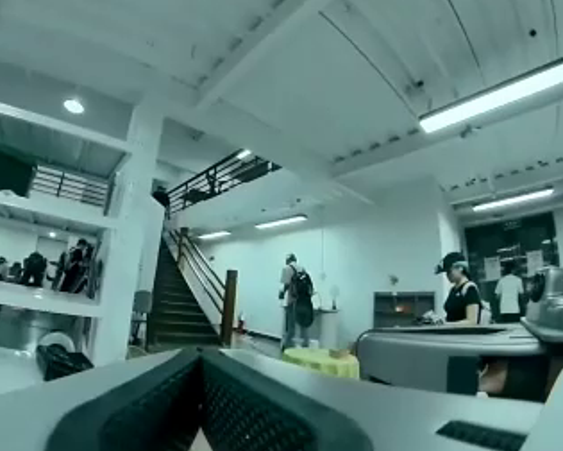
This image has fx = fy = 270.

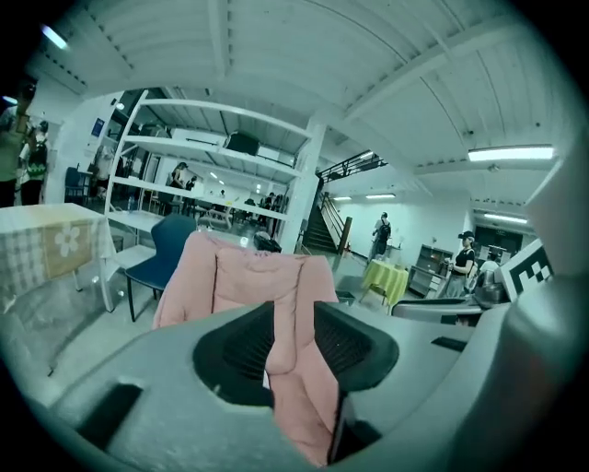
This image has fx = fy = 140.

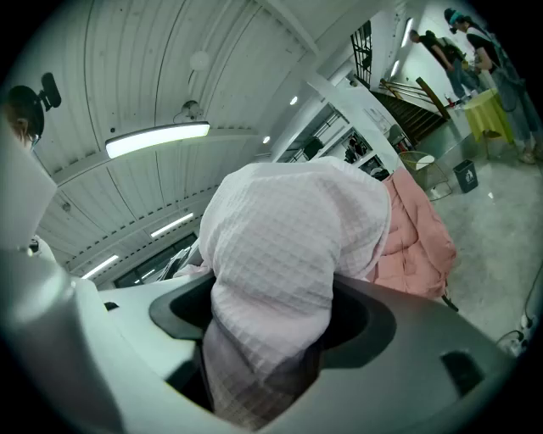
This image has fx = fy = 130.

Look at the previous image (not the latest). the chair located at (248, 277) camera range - 0.51 m
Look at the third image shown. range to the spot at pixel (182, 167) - 2.04 m
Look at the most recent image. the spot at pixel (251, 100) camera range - 1.71 m
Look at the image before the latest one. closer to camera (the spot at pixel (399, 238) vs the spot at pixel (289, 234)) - the spot at pixel (289, 234)
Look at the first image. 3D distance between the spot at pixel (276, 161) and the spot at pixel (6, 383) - 2.88 m
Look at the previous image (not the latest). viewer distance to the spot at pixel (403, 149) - 2.00 m
